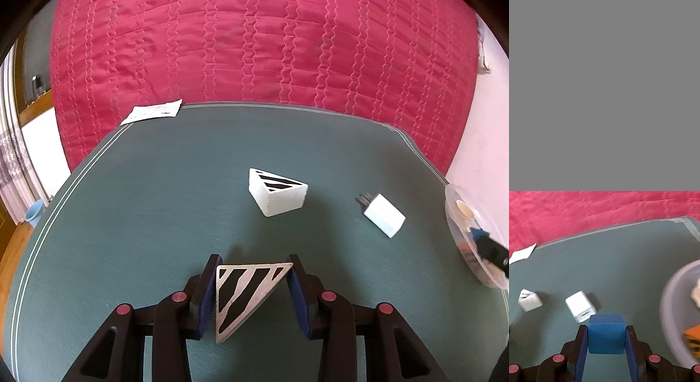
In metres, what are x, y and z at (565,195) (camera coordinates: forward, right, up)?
(0.495, -0.147, 0.347)

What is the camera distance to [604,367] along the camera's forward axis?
16.2 cm

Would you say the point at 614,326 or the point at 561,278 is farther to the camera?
the point at 561,278

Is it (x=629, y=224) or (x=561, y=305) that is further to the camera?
(x=629, y=224)

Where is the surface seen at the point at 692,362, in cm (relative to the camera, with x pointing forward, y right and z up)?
(10.7, 7.8, -6.7)

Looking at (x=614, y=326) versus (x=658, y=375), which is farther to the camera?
(x=614, y=326)

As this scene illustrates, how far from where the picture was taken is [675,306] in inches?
6.89

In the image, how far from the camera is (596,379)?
0.153 m

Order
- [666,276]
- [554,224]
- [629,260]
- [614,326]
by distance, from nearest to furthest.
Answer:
[614,326]
[666,276]
[629,260]
[554,224]

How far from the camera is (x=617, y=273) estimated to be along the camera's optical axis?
30.0cm

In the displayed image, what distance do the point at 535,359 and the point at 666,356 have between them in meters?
0.181

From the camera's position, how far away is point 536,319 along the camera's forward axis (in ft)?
0.844

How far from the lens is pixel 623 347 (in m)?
0.112

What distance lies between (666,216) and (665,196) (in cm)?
7.7

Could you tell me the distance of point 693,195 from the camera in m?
0.415

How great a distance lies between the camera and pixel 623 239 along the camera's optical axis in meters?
0.416

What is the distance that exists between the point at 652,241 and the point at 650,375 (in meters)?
0.360

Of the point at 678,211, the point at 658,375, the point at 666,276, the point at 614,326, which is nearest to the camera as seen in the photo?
the point at 658,375

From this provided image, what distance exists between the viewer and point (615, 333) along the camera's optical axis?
0.110 metres

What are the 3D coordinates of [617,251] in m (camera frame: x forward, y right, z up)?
(0.369, 0.033, 0.086)

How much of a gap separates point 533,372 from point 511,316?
27.2 cm

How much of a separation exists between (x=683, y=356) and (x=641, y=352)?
0.067 metres

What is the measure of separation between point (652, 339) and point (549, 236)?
23.39 inches
